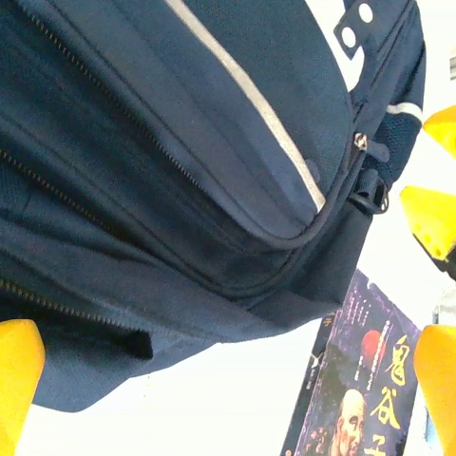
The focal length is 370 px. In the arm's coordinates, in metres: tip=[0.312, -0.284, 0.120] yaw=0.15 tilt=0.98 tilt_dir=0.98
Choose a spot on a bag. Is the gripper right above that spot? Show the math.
Bag: pixel (157, 178)
Spot straight below the gripper: (123, 323)
Gap right in the picture ≈ 0.007 m
Gap up in the picture ≈ 0.054 m
Picture right, in the arm's axes = (cos(yaw), sin(yaw)) = (cos(0.15), sin(0.15)) = (0.989, 0.149)
Picture up, in the arm's axes = (-sin(yaw), cos(yaw)) = (-0.149, 0.989)
Move = gap right × picture right + gap up × picture up = 0.007 × (0.989, 0.149) + 0.054 × (-0.149, 0.989) = (-0.001, 0.054) m
New position = tip + move = (0.312, -0.284) + (-0.001, 0.054) = (0.311, -0.230) m
Length of the move = √((-0.001)² + 0.054²) = 0.054 m
Lined up (within 0.02 m)? 0.054 ≥ 0.02, so no
